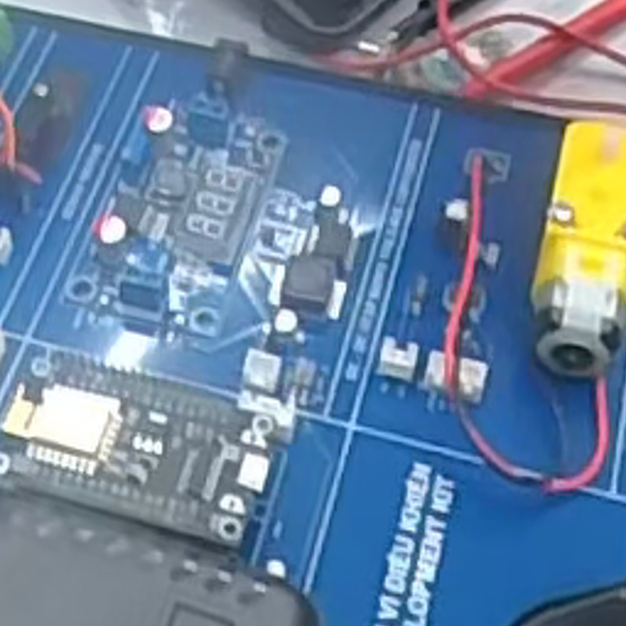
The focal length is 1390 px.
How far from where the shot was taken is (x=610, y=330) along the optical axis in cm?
31.7

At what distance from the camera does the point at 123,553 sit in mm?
270

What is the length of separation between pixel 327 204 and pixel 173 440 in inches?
3.17

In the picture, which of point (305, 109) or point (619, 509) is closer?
point (619, 509)

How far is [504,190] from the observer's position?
36.0 cm

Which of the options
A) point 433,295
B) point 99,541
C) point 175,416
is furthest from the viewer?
point 433,295

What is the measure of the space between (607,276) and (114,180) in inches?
4.83

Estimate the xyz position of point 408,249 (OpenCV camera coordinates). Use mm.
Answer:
(23, -16, 345)

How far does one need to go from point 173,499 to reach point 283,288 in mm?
64

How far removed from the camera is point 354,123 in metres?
0.369

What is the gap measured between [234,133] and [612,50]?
0.133 metres

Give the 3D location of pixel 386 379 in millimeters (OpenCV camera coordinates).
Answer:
(17, 15, 330)

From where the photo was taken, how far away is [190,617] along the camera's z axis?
0.263 meters

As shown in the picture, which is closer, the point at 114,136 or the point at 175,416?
the point at 175,416

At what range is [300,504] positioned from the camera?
1.032 ft

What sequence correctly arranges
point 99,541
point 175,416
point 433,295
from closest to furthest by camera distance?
point 99,541 < point 175,416 < point 433,295

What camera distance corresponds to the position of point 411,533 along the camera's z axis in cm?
31.0

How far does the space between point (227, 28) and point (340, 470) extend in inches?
6.85

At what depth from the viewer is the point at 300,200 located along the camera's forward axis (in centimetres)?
35.9

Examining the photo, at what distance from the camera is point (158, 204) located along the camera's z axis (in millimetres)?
352

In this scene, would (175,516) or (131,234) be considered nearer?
(175,516)

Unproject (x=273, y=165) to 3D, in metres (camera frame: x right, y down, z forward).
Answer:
(-0.010, -0.038, 0.359)
